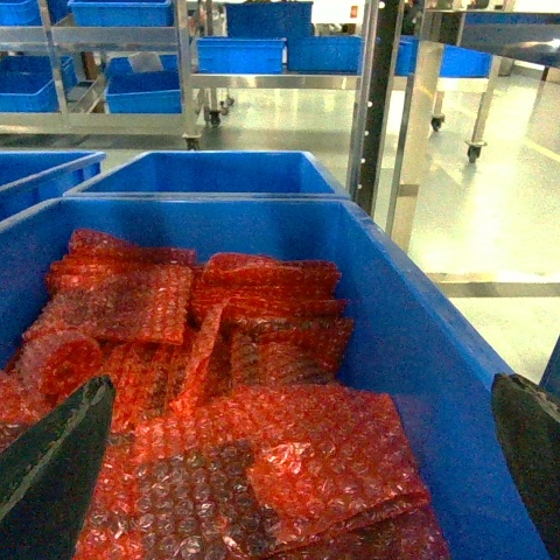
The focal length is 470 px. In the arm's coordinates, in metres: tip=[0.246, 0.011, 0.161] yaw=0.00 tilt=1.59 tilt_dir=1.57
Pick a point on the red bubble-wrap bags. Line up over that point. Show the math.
Red bubble-wrap bags: pixel (216, 386)
Where the gripper would land: below the picture
Error right in the picture ≈ -0.041 m
Error up in the picture ≈ 0.185 m
Picture right, in the arm's axes = (cos(yaw), sin(yaw)) = (cos(0.00), sin(0.00)) = (1.000, 0.000)
Picture up, in the arm's axes = (-sin(yaw), cos(yaw)) = (0.000, 1.000)
Move = error right × picture right + error up × picture up = -0.041 × (1.000, 0.000) + 0.185 × (0.000, 1.000) = (-0.041, 0.185) m
New position = tip + move = (0.246, 0.011) + (-0.041, 0.185) = (0.205, 0.196) m
Length of the move = √((-0.041)² + 0.185²) = 0.189 m
Already lined up (within 0.02 m)? 0.189 ≥ 0.02, so no
